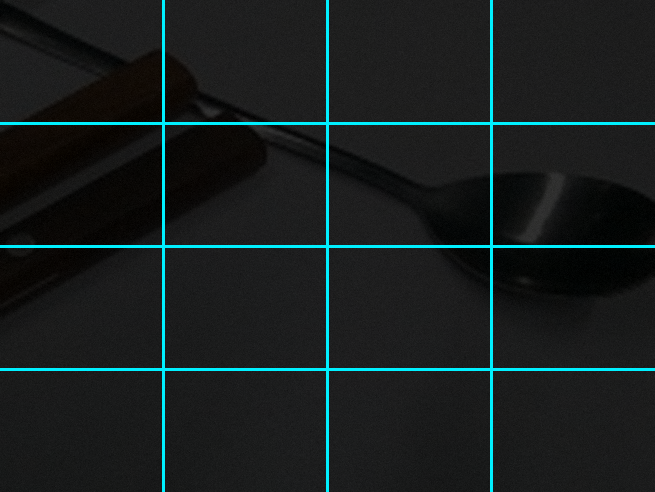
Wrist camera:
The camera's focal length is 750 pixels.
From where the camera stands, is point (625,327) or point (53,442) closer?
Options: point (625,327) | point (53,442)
point (53,442)
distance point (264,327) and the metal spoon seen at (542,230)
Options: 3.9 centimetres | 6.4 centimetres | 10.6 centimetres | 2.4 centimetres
6.4 centimetres
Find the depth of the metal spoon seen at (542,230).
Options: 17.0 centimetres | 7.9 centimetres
17.0 centimetres
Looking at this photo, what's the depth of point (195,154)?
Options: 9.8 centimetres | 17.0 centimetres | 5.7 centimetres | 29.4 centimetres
17.0 centimetres
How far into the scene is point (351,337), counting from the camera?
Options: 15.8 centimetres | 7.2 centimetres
15.8 centimetres
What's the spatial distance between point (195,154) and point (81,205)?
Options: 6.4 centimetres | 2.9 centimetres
2.9 centimetres
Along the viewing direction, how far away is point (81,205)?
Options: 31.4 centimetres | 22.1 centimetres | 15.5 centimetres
15.5 centimetres
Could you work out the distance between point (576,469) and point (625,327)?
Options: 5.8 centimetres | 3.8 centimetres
3.8 centimetres
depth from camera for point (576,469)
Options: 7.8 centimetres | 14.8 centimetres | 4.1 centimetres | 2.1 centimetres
14.8 centimetres
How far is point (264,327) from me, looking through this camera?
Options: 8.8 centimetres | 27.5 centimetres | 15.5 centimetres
15.5 centimetres
